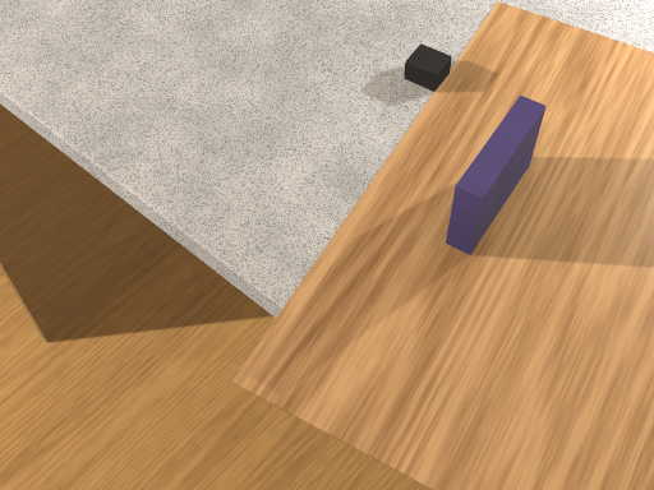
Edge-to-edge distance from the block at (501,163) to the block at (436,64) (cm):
10.0
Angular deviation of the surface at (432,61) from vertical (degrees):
90
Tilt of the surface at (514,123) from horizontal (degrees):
0
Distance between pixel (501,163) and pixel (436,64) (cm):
18.0
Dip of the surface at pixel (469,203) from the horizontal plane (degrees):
90
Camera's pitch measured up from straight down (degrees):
35
